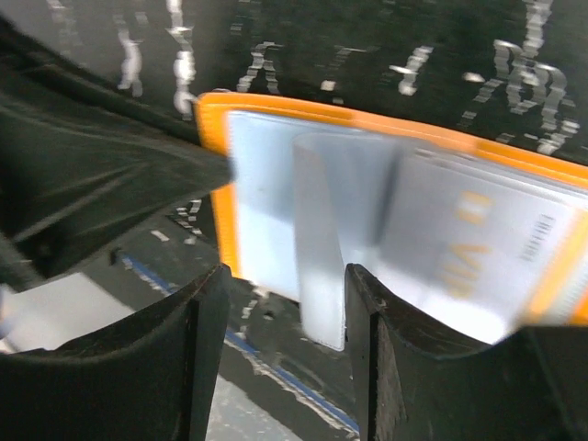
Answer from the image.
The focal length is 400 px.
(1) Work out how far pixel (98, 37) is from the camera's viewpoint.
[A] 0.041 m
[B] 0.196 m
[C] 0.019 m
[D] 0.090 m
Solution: [B]
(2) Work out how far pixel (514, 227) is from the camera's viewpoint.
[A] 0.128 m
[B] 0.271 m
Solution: [A]
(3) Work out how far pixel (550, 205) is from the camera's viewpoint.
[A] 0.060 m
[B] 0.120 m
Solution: [B]
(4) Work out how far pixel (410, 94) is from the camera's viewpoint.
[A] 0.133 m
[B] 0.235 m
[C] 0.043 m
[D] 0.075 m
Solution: [A]
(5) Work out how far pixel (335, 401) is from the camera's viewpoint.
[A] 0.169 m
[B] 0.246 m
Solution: [B]
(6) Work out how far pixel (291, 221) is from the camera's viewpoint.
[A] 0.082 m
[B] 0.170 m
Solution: [B]
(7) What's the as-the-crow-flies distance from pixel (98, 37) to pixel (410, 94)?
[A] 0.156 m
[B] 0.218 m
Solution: [A]
